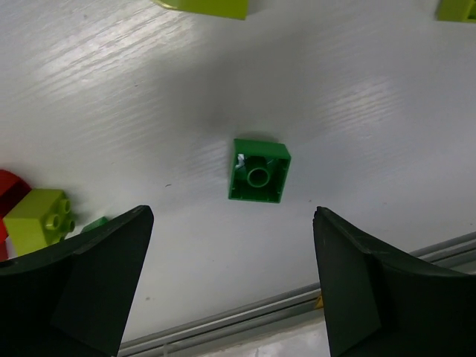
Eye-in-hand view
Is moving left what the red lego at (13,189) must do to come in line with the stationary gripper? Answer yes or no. No.
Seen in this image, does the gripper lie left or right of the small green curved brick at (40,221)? Right.
